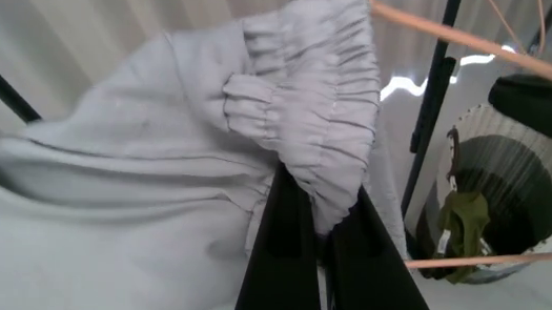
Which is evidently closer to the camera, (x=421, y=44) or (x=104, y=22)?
(x=104, y=22)

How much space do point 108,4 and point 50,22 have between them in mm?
169

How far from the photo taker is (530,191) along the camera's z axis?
1.04 meters

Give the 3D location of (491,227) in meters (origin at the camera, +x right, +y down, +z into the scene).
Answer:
(0.771, 0.259, 1.189)

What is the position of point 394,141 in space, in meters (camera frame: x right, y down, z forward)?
(0.518, -0.059, 1.468)

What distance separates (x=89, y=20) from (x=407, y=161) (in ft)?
4.07

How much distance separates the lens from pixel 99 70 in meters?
1.12

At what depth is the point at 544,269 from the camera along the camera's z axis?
109.6 cm

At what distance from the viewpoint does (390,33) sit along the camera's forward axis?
4.591 feet

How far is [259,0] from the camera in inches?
44.35

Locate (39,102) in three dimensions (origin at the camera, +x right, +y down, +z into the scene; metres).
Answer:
(-0.759, -0.169, 1.096)

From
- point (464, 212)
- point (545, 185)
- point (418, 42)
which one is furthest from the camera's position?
point (418, 42)

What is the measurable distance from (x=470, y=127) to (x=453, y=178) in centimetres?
27.8

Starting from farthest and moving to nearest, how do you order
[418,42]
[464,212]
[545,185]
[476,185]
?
[418,42], [476,185], [545,185], [464,212]

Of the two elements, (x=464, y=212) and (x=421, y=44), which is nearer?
(x=464, y=212)

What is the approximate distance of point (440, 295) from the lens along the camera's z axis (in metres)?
1.10

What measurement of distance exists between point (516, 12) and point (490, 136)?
844 millimetres

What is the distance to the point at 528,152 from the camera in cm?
103.1

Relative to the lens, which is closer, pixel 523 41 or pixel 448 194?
pixel 448 194

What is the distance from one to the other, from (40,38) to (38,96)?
0.630 feet

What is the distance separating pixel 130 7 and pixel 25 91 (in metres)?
0.42

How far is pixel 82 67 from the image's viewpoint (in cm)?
109.9

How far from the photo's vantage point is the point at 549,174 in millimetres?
953
